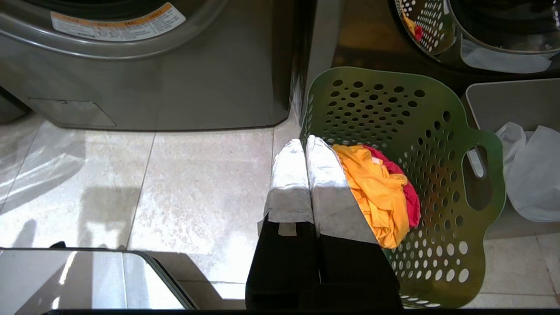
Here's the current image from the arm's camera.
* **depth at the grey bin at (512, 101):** 57.3 centimetres
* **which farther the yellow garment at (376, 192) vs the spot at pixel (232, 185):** The spot at pixel (232, 185)
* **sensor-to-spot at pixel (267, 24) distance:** 49.8 centimetres
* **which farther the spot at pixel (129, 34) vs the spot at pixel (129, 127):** The spot at pixel (129, 127)
